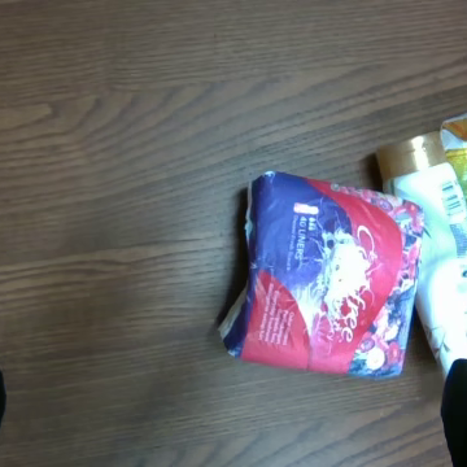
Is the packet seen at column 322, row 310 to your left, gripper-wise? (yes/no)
No
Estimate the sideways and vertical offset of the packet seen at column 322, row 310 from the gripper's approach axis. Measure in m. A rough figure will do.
right: 0.07 and down: 0.10
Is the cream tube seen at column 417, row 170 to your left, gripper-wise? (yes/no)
No
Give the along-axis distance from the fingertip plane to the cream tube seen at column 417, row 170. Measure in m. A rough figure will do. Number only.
0.23
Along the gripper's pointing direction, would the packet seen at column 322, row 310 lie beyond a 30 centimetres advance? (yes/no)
No
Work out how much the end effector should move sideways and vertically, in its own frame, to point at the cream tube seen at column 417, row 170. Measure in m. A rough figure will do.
right: 0.15 and down: 0.02
